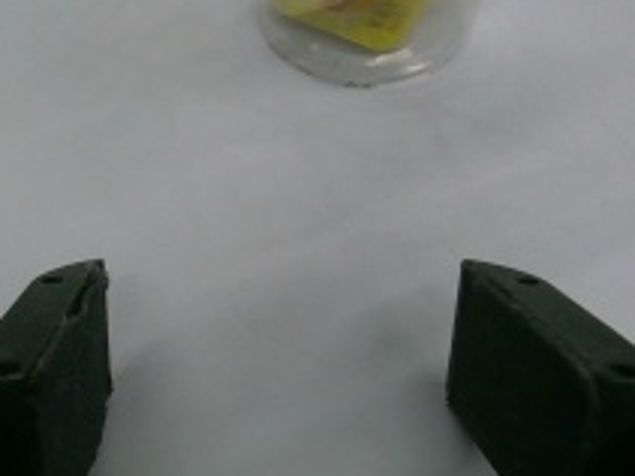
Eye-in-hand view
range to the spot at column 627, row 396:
6.9 centimetres
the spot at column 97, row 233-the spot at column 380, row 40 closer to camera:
The spot at column 97, row 233
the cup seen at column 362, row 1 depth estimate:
15.9 centimetres
